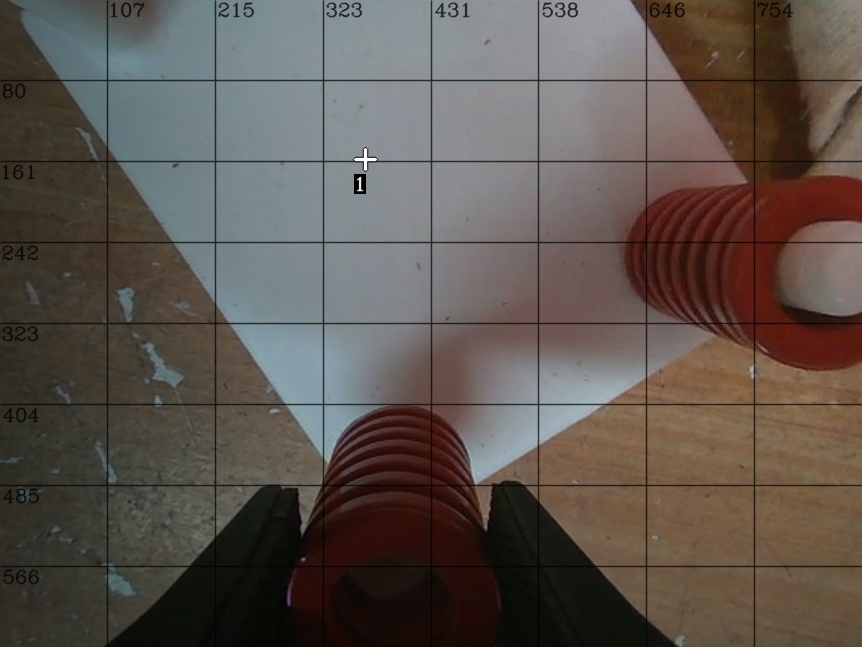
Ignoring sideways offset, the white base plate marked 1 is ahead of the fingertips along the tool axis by 7 centimeters.
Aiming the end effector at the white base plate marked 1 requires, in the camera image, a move up.
